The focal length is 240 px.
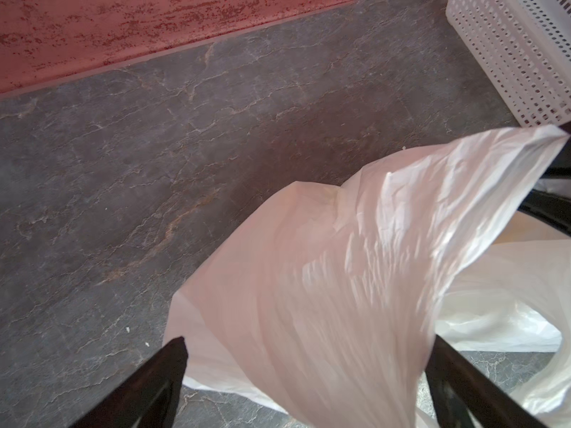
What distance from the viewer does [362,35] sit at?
0.408m

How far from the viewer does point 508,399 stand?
0.186ft

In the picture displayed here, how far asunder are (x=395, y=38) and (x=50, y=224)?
1.919ft

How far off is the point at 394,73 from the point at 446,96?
0.303 feet

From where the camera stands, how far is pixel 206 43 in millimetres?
414

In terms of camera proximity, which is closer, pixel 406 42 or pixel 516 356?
pixel 516 356

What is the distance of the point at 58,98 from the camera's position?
396 millimetres

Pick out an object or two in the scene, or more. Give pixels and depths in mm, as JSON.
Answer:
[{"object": "white perforated basket", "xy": [540, 55], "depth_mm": 268}]

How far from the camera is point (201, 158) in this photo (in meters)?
0.358

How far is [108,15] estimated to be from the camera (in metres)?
0.369

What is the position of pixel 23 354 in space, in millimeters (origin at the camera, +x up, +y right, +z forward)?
(-151, -299, 303)

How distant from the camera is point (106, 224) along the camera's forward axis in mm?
339

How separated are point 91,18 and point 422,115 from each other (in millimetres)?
506

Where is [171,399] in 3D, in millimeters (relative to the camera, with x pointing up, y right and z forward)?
(-58, -38, 84)

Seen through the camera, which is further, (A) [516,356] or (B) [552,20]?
(B) [552,20]

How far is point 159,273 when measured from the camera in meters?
0.319

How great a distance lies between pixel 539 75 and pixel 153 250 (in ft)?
1.769

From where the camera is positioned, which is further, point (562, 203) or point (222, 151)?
point (222, 151)
